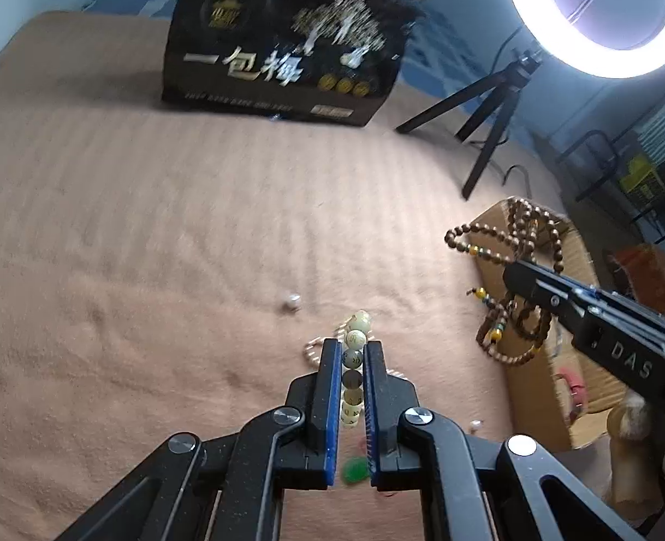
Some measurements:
Of the spot at (564, 354) and the spot at (107, 84), the camera is closer to the spot at (107, 84).
The z-distance from the camera to the spot at (331, 183) is 30.5 cm.
Comparing how far the spot at (523, 286) and the spot at (560, 30) are from the camera, the nearer is the spot at (523, 286).
The camera is separated from the spot at (385, 16) by 25.9 cm.
